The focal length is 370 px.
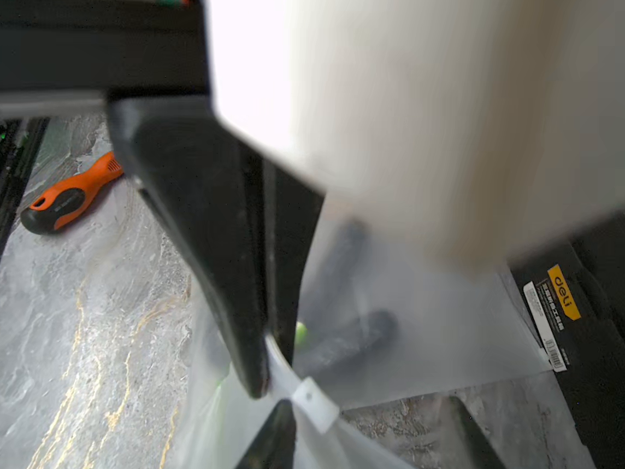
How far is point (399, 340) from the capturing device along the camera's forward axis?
37.1 centimetres

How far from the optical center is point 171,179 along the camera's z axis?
74 millimetres

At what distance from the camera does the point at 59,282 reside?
15.29 inches

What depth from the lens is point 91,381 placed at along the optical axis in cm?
34.8

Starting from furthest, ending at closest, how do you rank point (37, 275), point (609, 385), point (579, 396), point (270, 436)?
point (37, 275) > point (579, 396) > point (609, 385) > point (270, 436)

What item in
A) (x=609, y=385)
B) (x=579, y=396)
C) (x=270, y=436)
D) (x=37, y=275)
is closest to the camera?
(x=270, y=436)

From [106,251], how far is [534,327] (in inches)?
17.96

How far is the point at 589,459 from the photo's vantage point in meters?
0.324

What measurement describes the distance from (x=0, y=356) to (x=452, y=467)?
1.301ft

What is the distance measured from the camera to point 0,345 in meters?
0.360

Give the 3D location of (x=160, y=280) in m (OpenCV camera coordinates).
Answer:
(-0.143, 0.040, 0.392)

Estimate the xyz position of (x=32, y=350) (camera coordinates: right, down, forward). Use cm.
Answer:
(-23.0, 8.9, 35.9)

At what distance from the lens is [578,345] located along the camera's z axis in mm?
315

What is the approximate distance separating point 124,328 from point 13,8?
1.148 ft

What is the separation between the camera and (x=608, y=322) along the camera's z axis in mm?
276

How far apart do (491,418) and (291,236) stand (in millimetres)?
344

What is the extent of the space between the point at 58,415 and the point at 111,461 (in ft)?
0.184

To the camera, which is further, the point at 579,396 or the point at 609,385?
the point at 579,396

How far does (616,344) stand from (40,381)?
472mm

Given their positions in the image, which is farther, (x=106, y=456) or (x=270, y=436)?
(x=106, y=456)

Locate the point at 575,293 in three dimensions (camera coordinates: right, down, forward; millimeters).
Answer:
(245, 51, 311)

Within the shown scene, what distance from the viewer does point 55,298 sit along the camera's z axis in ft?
1.252

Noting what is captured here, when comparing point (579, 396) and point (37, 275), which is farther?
point (37, 275)
